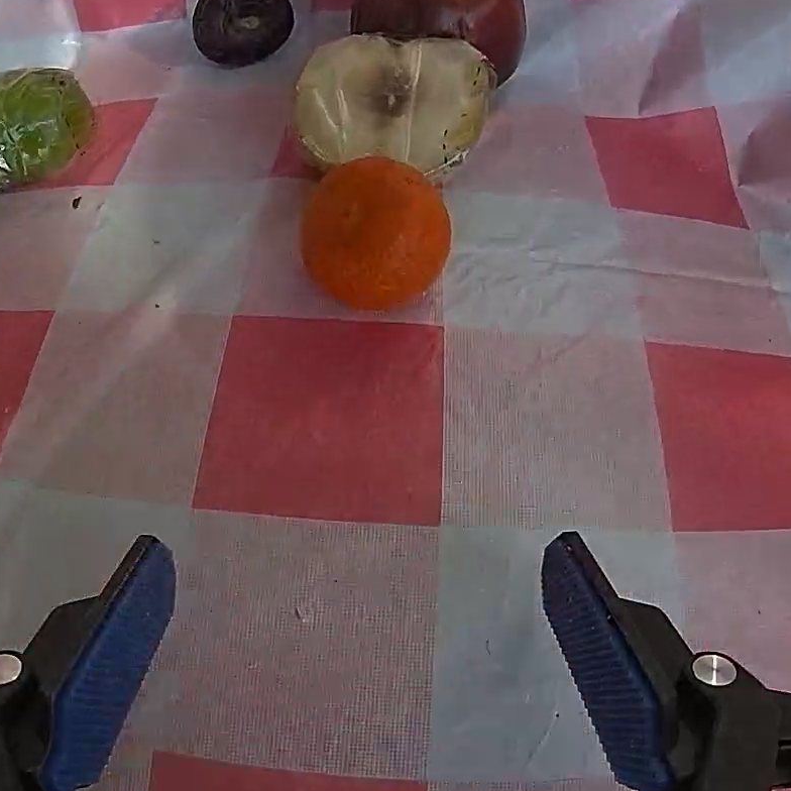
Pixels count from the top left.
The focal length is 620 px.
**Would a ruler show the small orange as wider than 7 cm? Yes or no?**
No

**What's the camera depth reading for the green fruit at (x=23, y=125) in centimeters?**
18.8

